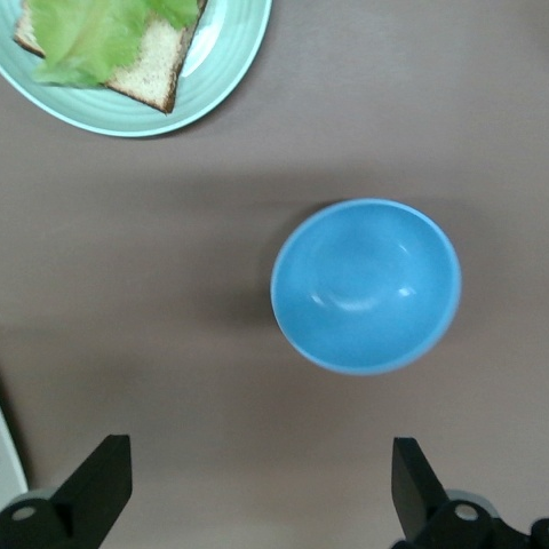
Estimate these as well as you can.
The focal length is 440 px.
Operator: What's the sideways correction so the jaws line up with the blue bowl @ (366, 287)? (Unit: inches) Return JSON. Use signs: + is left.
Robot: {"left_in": -2.7}
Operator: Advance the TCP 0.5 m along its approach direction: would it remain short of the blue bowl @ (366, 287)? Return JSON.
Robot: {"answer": false}
